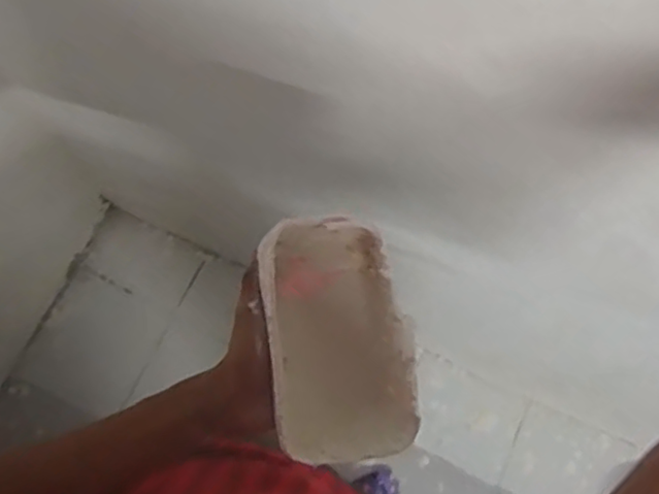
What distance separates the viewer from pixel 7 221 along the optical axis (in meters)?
1.37

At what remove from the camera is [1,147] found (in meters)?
1.20

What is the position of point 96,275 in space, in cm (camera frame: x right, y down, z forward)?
(-55.6, 6.8, 161.2)

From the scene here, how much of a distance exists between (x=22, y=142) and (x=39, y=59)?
8.63 inches

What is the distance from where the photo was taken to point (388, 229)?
0.87 meters

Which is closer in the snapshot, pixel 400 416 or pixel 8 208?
pixel 400 416

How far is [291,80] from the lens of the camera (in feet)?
2.17

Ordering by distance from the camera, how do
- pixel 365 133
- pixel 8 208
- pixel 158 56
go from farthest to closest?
pixel 8 208 > pixel 158 56 > pixel 365 133

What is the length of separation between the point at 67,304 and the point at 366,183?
1.06m

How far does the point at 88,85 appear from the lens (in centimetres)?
118.4

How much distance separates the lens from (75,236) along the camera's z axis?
1.54m

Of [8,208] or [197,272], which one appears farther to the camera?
[197,272]

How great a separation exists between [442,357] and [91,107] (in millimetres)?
974

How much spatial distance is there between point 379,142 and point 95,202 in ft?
3.26

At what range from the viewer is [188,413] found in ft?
1.74

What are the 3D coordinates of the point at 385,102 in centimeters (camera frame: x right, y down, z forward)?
(5.2, -13.5, 61.4)

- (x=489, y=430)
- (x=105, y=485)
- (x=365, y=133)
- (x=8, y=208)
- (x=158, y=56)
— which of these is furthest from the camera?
(x=489, y=430)

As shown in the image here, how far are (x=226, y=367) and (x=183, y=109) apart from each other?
0.95 m

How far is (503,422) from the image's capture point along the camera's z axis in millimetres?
1524

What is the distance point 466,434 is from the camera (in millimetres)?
1548

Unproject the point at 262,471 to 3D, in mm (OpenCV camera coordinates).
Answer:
(-59, 201, 601)

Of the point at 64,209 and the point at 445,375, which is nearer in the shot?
the point at 64,209

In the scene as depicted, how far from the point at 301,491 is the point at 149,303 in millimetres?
1136
